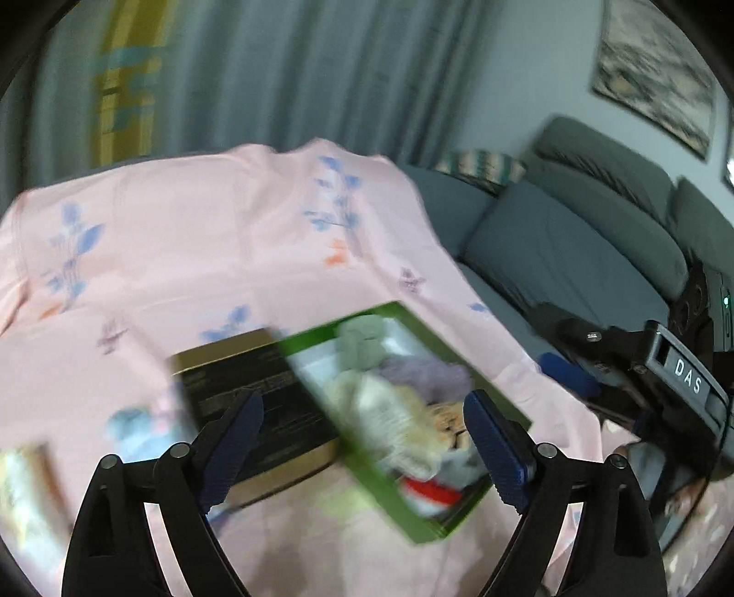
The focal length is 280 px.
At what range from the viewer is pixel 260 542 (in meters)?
0.194

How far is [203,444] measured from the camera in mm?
71

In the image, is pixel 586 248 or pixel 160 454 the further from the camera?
pixel 586 248

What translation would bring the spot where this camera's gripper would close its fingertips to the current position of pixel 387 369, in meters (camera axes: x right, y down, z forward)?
(0.027, 0.030, 0.195)

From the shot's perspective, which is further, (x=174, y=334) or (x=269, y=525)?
(x=174, y=334)

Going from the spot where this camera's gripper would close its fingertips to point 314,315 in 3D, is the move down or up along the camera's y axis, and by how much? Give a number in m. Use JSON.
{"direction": "up", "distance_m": 0.034}

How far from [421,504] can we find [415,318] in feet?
0.843

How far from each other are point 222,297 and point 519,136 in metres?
1.321

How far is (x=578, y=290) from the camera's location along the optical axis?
595mm

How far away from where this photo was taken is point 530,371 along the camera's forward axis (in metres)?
0.512

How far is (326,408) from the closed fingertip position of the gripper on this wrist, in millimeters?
126

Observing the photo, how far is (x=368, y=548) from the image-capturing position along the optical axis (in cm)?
21.4

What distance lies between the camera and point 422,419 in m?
0.269

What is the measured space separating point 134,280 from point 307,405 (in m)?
0.424

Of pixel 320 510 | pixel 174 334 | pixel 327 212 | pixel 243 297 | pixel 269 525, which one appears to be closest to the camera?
pixel 269 525

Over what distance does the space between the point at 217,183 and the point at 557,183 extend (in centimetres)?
98.6

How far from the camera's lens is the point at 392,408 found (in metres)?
0.271

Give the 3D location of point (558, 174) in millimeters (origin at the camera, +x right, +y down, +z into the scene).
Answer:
(666, -480, 711)

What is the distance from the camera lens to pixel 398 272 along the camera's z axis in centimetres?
59.2

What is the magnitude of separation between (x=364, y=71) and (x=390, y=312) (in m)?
0.974

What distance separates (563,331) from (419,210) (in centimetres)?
62.8

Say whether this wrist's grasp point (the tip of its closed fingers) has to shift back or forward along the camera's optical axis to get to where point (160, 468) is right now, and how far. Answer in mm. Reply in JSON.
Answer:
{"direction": "back", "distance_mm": 74}

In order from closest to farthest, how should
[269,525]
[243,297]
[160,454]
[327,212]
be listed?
[160,454] < [269,525] < [243,297] < [327,212]

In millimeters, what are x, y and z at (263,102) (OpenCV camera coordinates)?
(-324, -684, 680)

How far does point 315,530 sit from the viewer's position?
22.0cm

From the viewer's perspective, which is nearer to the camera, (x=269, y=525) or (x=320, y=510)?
(x=269, y=525)

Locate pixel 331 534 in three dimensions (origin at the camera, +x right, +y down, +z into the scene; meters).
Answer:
(-0.033, 0.220, 0.219)
